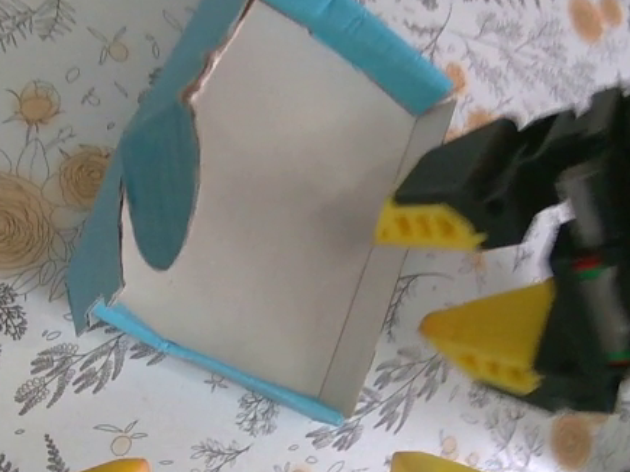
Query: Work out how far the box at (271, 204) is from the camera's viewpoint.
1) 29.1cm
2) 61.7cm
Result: 1)
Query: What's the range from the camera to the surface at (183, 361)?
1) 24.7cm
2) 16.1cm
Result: 1)
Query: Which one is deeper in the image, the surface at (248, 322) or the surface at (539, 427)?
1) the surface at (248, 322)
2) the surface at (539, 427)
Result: 2)
